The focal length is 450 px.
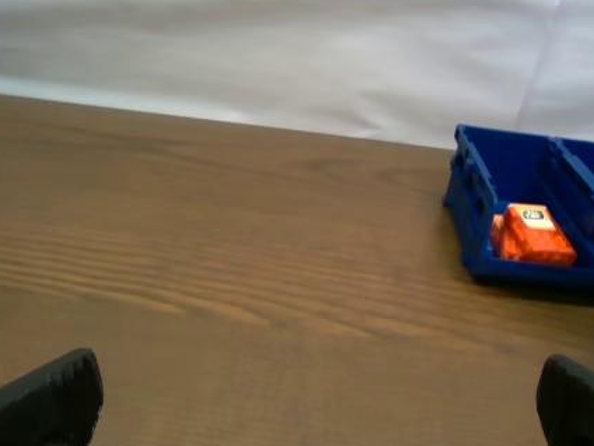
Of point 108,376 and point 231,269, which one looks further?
point 231,269

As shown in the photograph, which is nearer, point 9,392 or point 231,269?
point 9,392

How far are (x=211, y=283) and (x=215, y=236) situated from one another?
0.197 ft

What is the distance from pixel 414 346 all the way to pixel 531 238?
13.7 cm

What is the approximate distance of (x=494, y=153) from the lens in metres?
0.454

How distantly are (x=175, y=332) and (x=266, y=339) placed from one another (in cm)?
6.2

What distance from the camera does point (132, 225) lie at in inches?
16.10

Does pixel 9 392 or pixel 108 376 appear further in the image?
pixel 108 376

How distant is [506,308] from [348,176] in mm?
229

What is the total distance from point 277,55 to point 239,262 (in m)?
0.298

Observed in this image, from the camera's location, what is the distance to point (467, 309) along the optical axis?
1.151 feet

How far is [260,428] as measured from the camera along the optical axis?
25.9 centimetres

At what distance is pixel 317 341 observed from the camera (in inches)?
12.39

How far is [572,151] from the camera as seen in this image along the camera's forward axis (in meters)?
0.453

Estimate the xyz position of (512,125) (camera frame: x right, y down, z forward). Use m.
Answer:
(0.273, -0.124, 0.561)

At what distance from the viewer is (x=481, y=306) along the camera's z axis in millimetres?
355

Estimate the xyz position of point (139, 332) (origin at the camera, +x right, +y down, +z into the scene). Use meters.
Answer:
(-0.106, 0.074, 0.310)

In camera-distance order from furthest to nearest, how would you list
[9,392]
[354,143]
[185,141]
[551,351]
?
[354,143], [185,141], [551,351], [9,392]

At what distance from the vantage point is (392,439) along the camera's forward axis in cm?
25.8

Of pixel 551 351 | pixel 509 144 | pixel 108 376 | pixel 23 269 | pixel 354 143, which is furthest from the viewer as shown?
pixel 354 143

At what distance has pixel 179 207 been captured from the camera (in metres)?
0.439

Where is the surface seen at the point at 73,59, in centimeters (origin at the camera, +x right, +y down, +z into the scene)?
(-29.5, -21.6, 60.0)

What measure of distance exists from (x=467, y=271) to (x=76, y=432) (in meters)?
0.352
